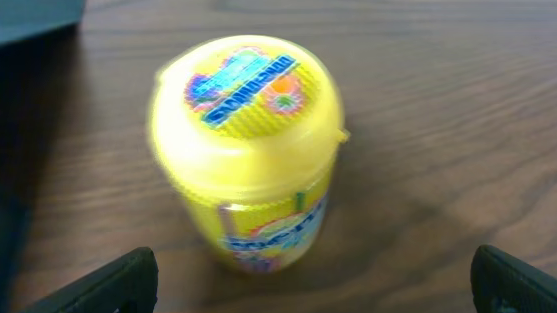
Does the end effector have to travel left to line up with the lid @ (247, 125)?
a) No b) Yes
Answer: b
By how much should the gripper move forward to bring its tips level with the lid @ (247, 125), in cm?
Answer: 0.6 centimetres
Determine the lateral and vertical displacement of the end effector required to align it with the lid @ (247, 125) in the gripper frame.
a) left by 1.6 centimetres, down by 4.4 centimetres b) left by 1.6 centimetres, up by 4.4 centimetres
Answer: b
